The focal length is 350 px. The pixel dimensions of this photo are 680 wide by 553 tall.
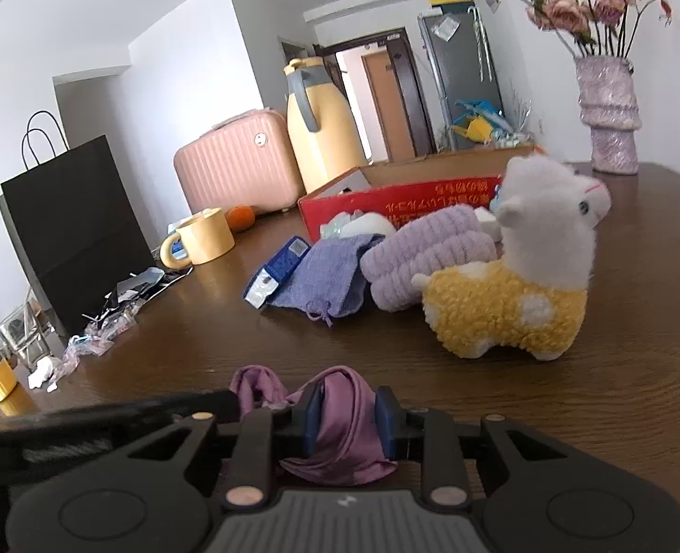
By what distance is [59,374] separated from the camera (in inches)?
14.29

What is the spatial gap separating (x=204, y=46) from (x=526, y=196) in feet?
11.347

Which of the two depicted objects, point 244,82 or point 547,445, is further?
point 244,82

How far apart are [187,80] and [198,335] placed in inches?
132.20

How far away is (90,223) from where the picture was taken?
543 mm

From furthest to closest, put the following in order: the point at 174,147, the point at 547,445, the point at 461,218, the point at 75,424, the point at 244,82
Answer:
the point at 174,147
the point at 244,82
the point at 461,218
the point at 75,424
the point at 547,445

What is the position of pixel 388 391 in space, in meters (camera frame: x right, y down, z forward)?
(0.019, 0.045, 0.131)

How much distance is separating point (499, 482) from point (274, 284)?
0.282 metres

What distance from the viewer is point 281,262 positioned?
34.1 cm

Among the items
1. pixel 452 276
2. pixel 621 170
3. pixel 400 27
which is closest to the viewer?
pixel 452 276

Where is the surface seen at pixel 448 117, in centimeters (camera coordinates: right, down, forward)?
(97.6, -147.7, 285.6)

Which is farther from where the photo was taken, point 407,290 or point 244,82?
point 244,82

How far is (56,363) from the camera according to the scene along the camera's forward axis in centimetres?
38.6

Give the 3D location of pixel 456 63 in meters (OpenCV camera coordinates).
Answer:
(1.010, -1.931, 2.565)

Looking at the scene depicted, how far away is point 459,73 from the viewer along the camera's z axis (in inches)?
102.82

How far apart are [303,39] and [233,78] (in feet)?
5.529

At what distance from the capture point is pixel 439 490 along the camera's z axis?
5.8 centimetres

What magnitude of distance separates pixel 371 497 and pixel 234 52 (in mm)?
3351

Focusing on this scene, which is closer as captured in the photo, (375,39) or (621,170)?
(621,170)

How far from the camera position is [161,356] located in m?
0.331

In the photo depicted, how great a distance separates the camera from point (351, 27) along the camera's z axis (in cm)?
390.1

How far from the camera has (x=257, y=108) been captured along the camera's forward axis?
2751 mm
